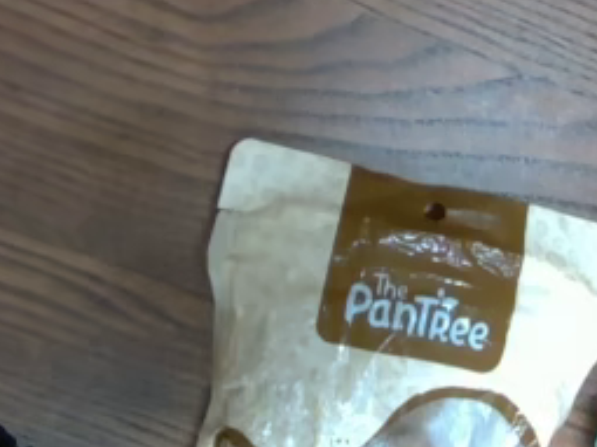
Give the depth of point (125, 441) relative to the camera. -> About 0.303 m.
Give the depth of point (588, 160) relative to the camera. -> About 0.292 m.
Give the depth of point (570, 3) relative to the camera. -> About 0.287 m.
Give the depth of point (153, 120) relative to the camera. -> About 0.291 m.
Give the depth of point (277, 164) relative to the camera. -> About 0.281 m.
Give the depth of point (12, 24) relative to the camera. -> About 0.288 m.
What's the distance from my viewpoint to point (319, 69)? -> About 0.289 m.
